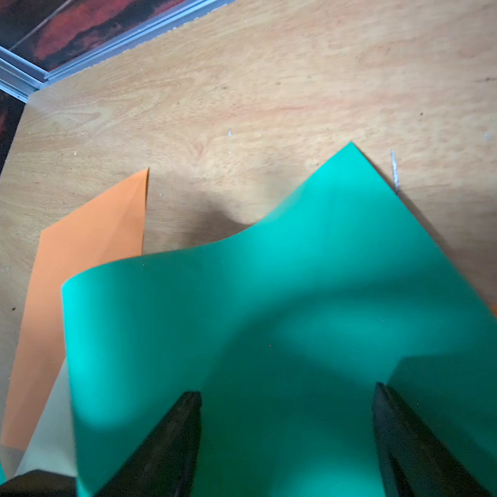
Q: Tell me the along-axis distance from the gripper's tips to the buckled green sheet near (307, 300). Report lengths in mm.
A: 29 mm
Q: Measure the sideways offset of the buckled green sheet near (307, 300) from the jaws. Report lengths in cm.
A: 1 cm right
